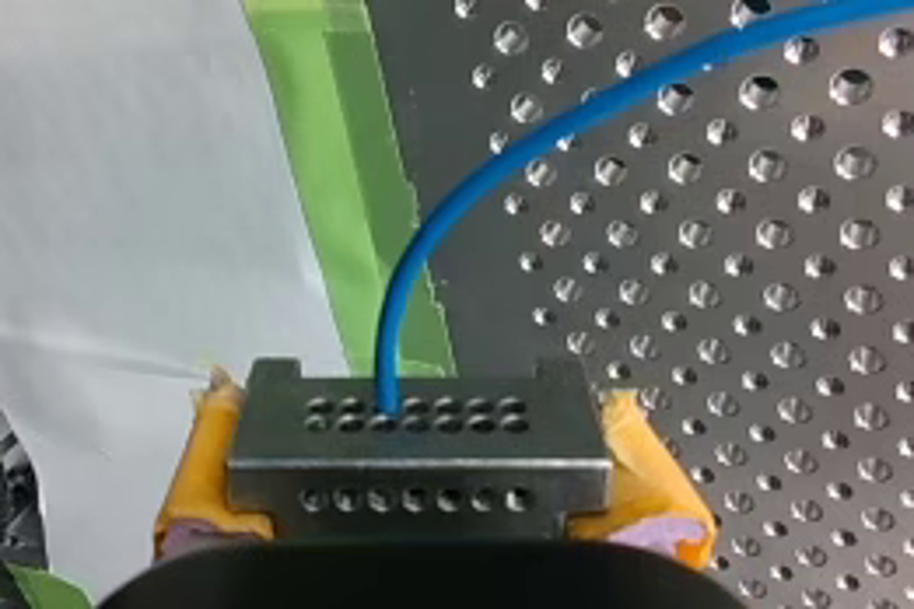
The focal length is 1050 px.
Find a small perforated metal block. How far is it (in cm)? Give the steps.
Pixel: (488, 463)
Edges: (232, 449), (604, 449)
Size in the image = 604 − 232 = 372 px
True size ≈ 4.0 cm
Distance = focal length × true size ÷ size in the image = 1050 × 4.0 ÷ 372 = 11.3 cm
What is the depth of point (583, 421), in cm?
11.7
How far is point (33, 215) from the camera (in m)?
0.434
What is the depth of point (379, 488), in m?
0.112
